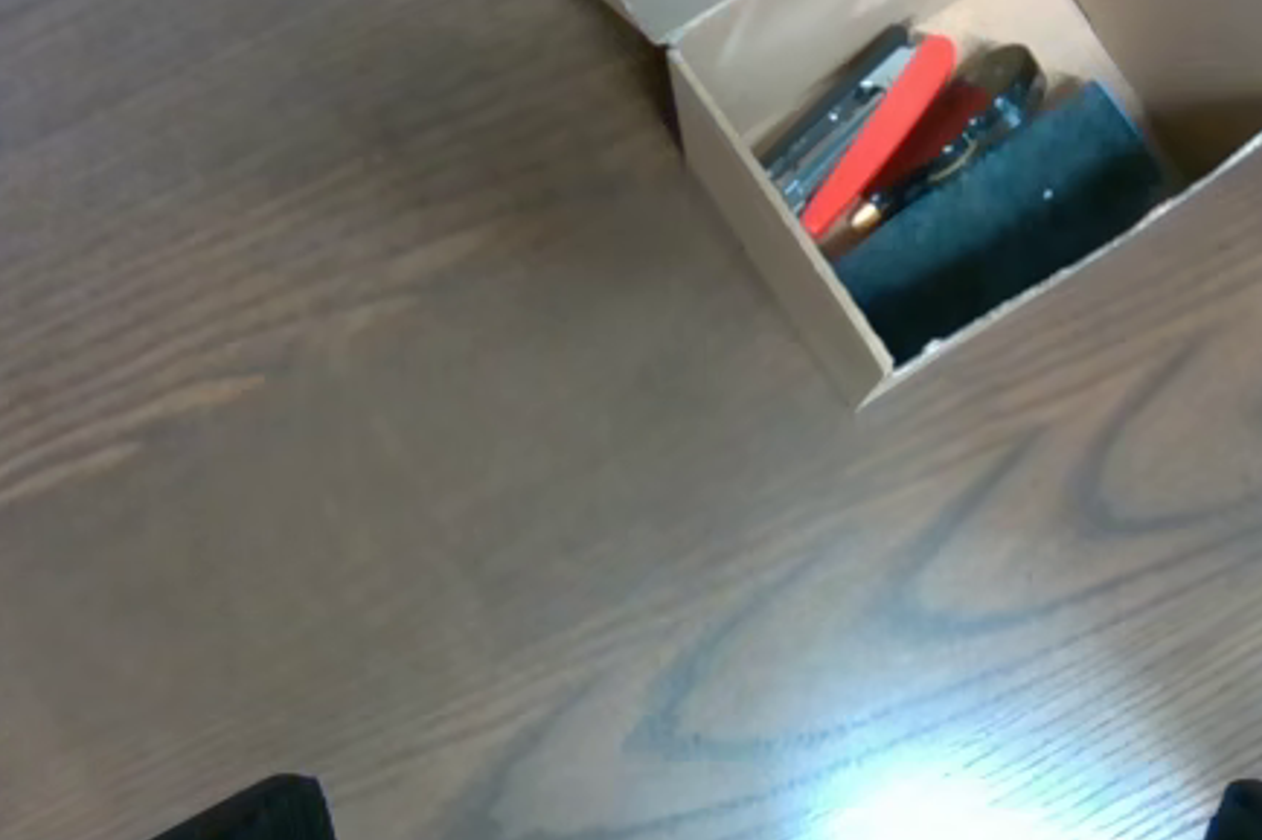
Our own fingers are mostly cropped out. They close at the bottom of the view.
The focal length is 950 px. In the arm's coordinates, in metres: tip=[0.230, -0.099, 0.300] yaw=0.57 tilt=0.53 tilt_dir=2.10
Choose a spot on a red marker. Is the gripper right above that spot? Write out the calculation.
Red marker: at (911, 97)
Going straight down, the gripper lands at: (738, 628)
Offset right in the image ≈ 0.069 m
Offset up in the image ≈ 0.223 m
Image right, in the arm's axes = (cos(yaw), sin(yaw)) = (cos(0.57), sin(0.57)) = (0.842, 0.540)
Image up, in the arm's axes = (-sin(yaw), cos(yaw)) = (-0.540, 0.842)
Move = offset right × image right + offset up × image up = 0.069 × (0.842, 0.540) + 0.223 × (-0.540, 0.842) = (-0.062, 0.225) m
New position = tip + move = (0.230, -0.099) + (-0.062, 0.225) = (0.168, 0.126) m
Length of the move = √((-0.062)² + 0.225²) = 0.233 m
Lined up (within 0.02 m)? 0.233 ≥ 0.02, so no
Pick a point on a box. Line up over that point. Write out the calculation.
Box: at (1196, 42)
Going straight down, the gripper lands at: (738, 628)
Offset right in the image ≈ 0.175 m
Offset up in the image ≈ 0.232 m
Image right, in the arm's axes = (cos(yaw), sin(yaw)) = (cos(0.57), sin(0.57)) = (0.842, 0.540)
Image up, in the arm's axes = (-sin(yaw), cos(yaw)) = (-0.540, 0.842)
Move = offset right × image right + offset up × image up = 0.175 × (0.842, 0.540) + 0.232 × (-0.540, 0.842) = (0.022, 0.290) m
New position = tip + move = (0.230, -0.099) + (0.022, 0.290) = (0.252, 0.191) m
Length of the move = √(0.022² + 0.290²) = 0.291 m
Already lined up (within 0.02 m)? 0.291 ≥ 0.02, so no
